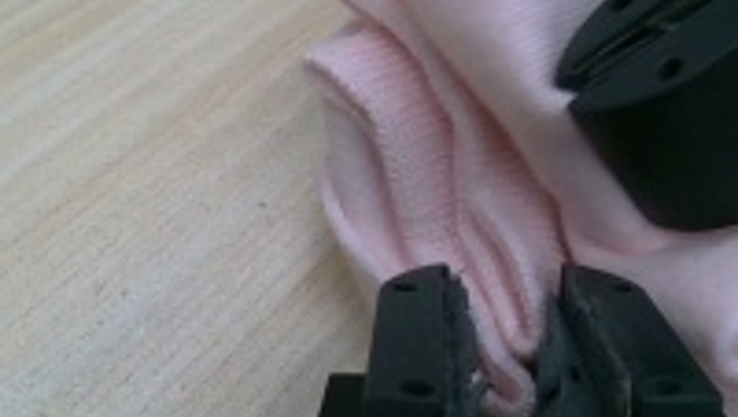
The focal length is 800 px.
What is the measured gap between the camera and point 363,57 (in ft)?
0.359

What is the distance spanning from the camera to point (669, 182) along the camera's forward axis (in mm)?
96

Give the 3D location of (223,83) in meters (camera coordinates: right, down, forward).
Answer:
(-0.025, -0.022, 0.146)

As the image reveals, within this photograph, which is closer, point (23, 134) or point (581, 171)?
point (581, 171)

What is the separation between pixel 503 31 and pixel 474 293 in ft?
0.105

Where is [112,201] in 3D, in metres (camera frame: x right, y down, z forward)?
(-0.040, -0.001, 0.129)

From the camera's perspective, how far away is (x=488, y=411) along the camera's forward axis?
9.4 centimetres

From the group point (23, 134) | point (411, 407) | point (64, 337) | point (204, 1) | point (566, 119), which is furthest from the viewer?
point (204, 1)

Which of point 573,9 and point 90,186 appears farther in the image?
point 90,186

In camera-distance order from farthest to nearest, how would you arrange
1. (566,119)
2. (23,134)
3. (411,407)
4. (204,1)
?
(204,1)
(23,134)
(566,119)
(411,407)

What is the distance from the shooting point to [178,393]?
111mm

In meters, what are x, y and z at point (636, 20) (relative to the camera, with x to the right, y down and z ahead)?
(0.031, -0.022, 0.093)

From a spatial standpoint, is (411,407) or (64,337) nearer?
(411,407)

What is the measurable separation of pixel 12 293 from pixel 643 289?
8.8 centimetres

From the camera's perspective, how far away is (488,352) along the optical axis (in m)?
0.096

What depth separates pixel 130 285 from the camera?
12.0 cm

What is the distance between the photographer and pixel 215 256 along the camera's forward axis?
0.410ft

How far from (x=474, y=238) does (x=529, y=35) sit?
0.026 meters

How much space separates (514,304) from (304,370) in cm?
3.4

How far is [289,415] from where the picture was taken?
0.362ft

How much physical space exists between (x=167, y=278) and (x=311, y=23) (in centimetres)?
6.1

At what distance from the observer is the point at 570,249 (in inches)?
4.02
